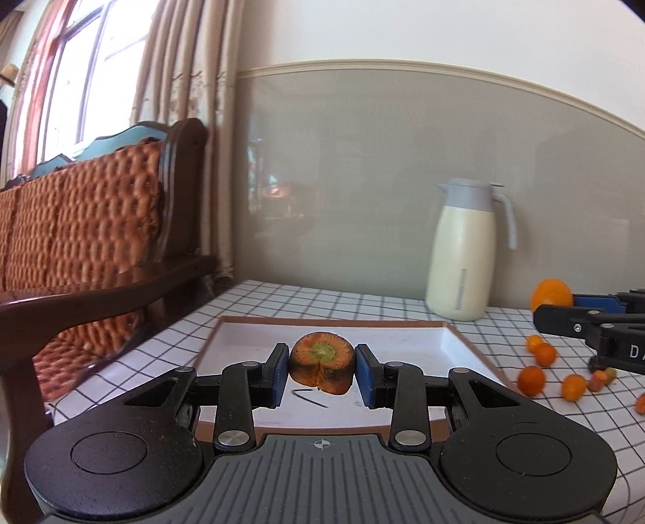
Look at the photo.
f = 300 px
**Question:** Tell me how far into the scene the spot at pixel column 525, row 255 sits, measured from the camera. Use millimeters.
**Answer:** Depth: 614 mm.

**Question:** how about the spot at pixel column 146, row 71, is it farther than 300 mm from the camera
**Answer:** Yes.

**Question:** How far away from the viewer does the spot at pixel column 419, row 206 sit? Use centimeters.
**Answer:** Its depth is about 65.5 cm.

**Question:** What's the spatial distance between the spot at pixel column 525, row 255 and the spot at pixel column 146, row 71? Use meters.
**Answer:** That's roughly 1.156 m.

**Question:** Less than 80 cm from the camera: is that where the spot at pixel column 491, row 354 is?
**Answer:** Yes.

